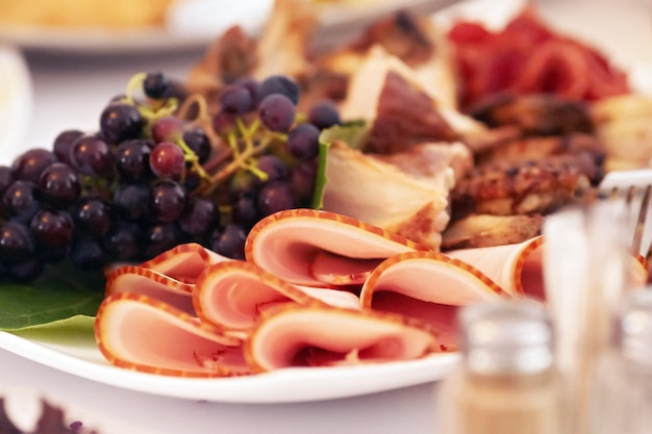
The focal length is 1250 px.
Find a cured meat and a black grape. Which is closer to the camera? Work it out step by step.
Cured meat: pixel (334, 338), depth ≈ 51.7 cm
Black grape: pixel (59, 185), depth ≈ 61.0 cm
Compare the depths: 51.7 < 61.0
Answer: cured meat
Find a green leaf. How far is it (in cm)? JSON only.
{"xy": [325, 142], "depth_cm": 63.2}
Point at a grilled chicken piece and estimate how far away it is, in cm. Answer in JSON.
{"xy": [525, 185], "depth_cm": 62.0}
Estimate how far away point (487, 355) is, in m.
0.411
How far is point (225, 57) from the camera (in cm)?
83.7
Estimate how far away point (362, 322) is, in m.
0.507
